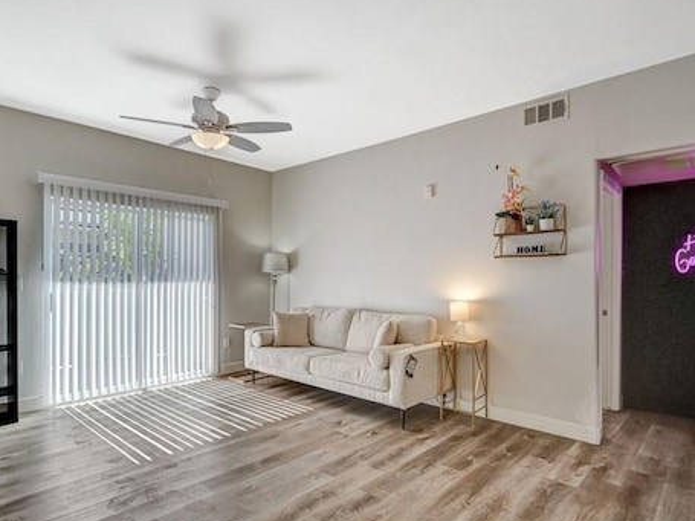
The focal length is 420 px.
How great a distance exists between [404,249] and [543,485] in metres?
2.69

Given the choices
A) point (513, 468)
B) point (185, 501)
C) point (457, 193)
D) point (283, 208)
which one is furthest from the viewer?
point (283, 208)

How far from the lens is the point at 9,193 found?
3.80m

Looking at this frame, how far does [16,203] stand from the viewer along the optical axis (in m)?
3.84

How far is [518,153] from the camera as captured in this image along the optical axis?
4.04 meters

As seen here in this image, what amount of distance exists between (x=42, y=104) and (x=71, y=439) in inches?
121

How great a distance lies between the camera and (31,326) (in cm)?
386

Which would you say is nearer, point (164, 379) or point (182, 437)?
point (182, 437)

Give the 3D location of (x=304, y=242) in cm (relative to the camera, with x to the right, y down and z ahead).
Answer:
(-63, -25, 594)

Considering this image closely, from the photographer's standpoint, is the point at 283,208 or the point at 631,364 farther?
the point at 283,208

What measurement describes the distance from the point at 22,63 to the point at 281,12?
213 cm

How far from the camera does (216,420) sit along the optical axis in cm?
373

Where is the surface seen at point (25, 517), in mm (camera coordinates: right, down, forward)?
(-1791, 1426, 2123)

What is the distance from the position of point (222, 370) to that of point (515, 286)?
3.82 meters

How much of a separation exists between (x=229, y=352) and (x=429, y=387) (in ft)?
9.72

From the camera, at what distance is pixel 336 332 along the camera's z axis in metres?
4.99

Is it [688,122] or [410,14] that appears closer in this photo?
[410,14]

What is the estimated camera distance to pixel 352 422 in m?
3.84

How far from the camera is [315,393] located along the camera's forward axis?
4.77 metres

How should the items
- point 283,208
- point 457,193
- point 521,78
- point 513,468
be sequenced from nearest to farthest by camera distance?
point 513,468
point 521,78
point 457,193
point 283,208

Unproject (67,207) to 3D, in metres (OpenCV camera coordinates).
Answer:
(-2.88, -0.54, 4.11)

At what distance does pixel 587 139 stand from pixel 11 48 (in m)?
4.46

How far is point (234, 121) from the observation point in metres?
4.27
